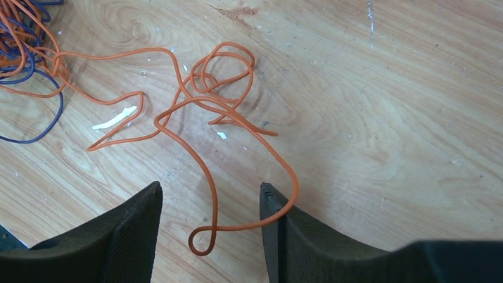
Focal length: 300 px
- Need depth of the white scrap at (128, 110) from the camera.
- ~19.1 cm
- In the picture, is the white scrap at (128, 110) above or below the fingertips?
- above
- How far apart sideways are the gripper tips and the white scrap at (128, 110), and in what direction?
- left 5.5 cm
